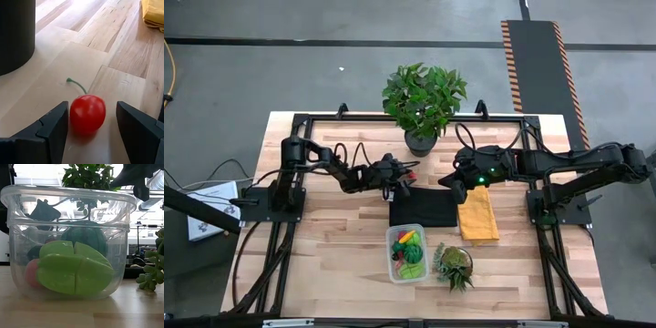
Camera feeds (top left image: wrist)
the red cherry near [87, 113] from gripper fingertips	0.02 m
